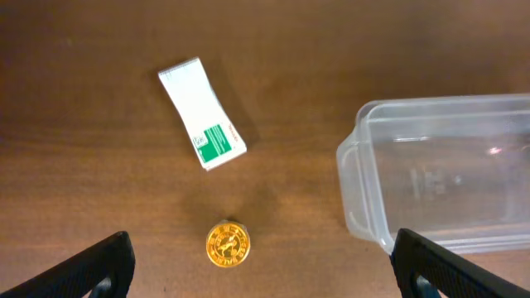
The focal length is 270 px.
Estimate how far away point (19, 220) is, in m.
0.28
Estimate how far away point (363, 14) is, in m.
0.39
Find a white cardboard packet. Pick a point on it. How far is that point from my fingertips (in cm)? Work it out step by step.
Where the fingertips would meet: at (263, 245), depth: about 9.5 cm
White cardboard packet: at (216, 139), depth: about 28.9 cm
Forward = object depth - fingertip depth = 28.9 - 9.5 = 19.4 cm
Right of the fingertips: about -5.2 cm
Down from the fingertips: about -4.5 cm
Distance = sqrt(forward^2 + right^2 + down^2) = sqrt(19.4^2 + (-5.2)^2 + (-4.5)^2) = 20.6 cm
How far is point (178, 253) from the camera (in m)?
0.28
